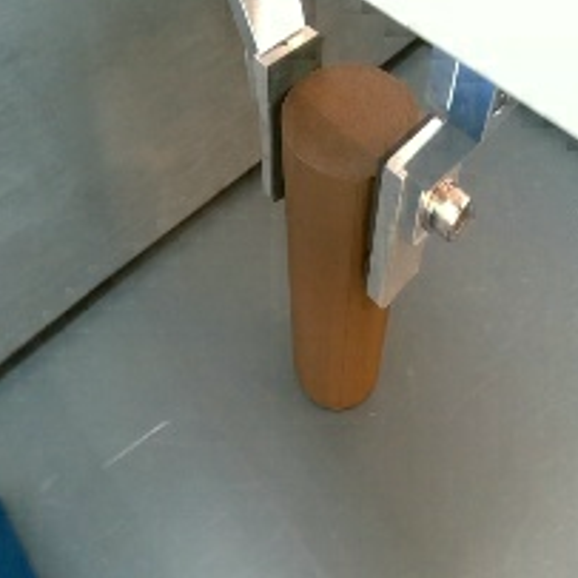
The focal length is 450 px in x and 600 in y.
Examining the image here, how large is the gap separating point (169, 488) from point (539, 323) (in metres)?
0.181

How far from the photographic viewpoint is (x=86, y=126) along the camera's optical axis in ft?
0.750

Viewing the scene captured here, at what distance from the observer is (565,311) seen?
0.213 meters

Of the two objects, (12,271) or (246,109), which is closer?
(12,271)

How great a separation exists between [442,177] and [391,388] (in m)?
0.105

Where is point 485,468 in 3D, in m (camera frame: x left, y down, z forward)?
(-0.081, 0.056, 0.179)

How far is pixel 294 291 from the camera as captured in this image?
0.170m

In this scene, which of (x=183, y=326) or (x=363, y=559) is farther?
(x=183, y=326)

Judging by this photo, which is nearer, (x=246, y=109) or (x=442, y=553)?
(x=442, y=553)

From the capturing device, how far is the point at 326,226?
13.5 cm

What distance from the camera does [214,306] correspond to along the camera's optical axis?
231mm

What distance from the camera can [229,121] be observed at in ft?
0.859

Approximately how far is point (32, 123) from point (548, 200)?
273 mm

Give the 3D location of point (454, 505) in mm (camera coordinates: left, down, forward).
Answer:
(-66, 65, 173)

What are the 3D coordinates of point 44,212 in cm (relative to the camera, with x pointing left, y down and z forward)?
(11.8, -2.8, 22.1)

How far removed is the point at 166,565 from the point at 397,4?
164 mm

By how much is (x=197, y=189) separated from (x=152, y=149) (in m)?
0.028

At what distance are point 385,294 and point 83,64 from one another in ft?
0.593

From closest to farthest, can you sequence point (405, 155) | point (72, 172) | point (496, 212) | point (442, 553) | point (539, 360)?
point (405, 155), point (442, 553), point (539, 360), point (72, 172), point (496, 212)

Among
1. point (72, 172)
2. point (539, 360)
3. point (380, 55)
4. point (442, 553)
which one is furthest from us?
point (380, 55)

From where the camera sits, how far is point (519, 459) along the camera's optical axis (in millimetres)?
179

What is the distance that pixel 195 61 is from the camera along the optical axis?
9.91 inches

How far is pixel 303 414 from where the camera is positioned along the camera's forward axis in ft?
0.648
